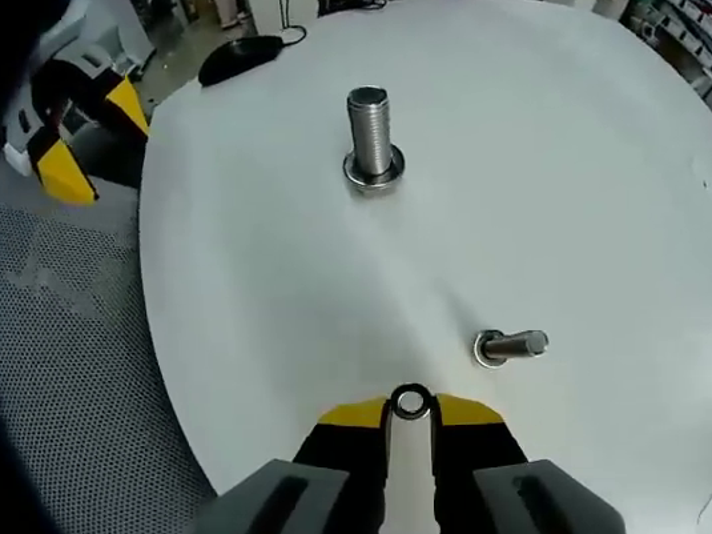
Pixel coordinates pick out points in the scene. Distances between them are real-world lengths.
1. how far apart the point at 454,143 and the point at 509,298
115 mm
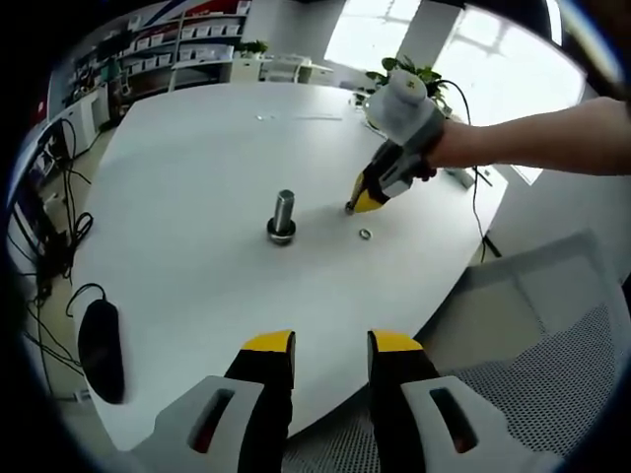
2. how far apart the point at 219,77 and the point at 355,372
4214 mm
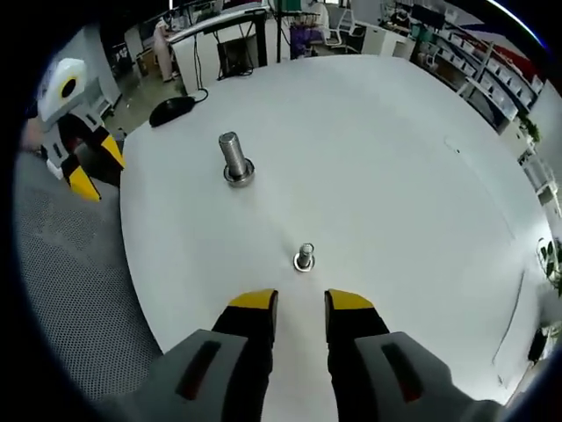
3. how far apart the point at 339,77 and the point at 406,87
222 mm
